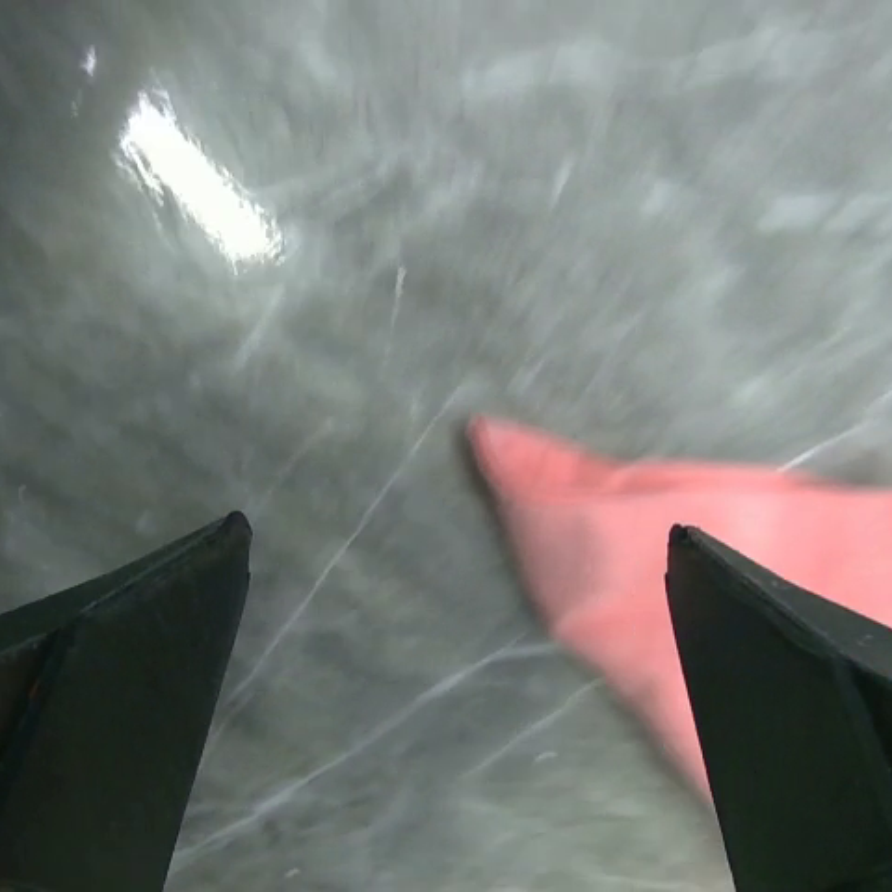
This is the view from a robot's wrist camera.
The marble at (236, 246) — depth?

Estimated at 15.8 centimetres.

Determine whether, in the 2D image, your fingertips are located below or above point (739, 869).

In the 2D image, the fingertips are above point (739, 869).

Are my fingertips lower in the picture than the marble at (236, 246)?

Yes.

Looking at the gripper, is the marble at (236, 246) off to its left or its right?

Hmm, left.

